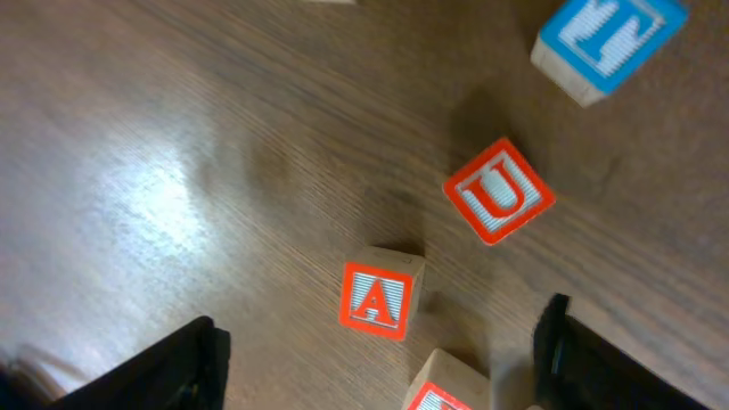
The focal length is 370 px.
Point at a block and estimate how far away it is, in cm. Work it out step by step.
Position in the image: (499, 194)
Endpoints: (465, 219), (530, 167)
Span in pixels = √((530 - 465)² + (219 - 167)²) = 83 px
Physical span ≈ 3.0 cm
Depth = focal length × physical span / span in pixels = 370 × 3.0 / 83 = 13.4 cm
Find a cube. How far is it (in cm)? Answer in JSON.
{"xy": [604, 34], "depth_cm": 11.9}
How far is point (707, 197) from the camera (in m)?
0.141
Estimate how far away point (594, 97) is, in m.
0.131
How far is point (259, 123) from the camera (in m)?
0.199
